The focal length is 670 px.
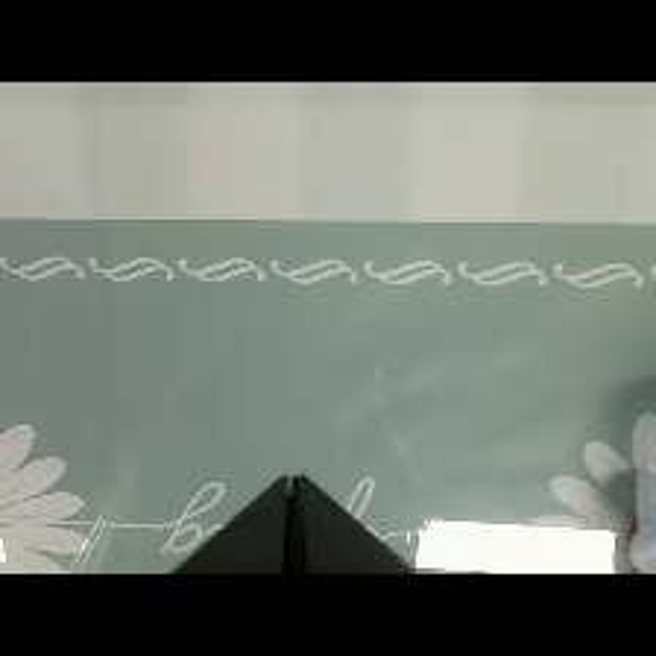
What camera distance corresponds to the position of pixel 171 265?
0.886 ft

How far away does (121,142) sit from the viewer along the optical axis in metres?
0.254

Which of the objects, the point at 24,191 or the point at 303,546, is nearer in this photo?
the point at 303,546

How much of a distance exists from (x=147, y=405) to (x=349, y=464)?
0.093 metres

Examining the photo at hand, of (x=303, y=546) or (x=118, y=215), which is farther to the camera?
(x=118, y=215)

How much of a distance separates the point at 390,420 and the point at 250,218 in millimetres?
104

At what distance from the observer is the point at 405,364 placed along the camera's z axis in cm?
28.0

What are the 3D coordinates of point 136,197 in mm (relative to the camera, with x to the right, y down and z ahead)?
(-58, -65, 261)

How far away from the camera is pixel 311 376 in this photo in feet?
0.932

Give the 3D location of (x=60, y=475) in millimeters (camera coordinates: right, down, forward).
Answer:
(-103, 51, 308)

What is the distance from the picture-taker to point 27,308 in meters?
0.280

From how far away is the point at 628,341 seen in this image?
27.0cm

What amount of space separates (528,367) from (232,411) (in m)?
0.125

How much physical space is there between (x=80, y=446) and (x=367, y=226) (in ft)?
0.522

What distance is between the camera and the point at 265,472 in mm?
302

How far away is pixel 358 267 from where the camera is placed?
0.266 metres

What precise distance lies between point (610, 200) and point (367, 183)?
91mm

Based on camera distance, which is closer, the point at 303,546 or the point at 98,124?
the point at 303,546

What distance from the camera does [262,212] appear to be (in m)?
0.261

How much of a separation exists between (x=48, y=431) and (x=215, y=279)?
0.345 feet

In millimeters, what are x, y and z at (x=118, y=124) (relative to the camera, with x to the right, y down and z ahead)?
(-62, -90, 252)
